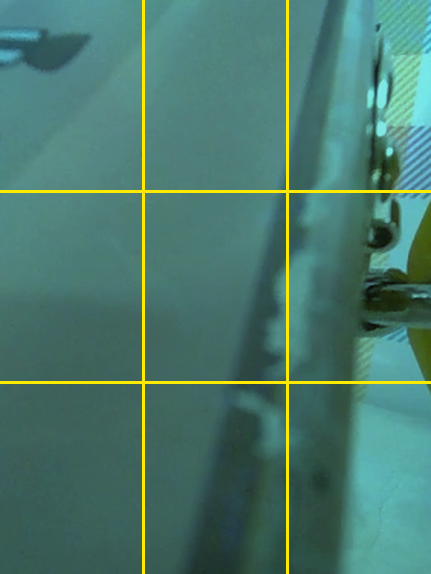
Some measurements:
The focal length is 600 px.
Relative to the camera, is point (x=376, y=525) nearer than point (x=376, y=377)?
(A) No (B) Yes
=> (B) Yes
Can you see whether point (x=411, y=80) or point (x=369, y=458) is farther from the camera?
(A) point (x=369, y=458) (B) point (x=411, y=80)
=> (B) point (x=411, y=80)
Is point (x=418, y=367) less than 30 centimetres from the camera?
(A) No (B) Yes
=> (A) No
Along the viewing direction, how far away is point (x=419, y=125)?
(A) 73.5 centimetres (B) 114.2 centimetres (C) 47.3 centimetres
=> (A) 73.5 centimetres
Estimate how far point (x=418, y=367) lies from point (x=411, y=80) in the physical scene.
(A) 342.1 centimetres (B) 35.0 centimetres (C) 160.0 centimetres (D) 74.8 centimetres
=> (B) 35.0 centimetres
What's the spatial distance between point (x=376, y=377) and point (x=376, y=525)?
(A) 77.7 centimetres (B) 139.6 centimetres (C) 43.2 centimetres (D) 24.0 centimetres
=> (C) 43.2 centimetres
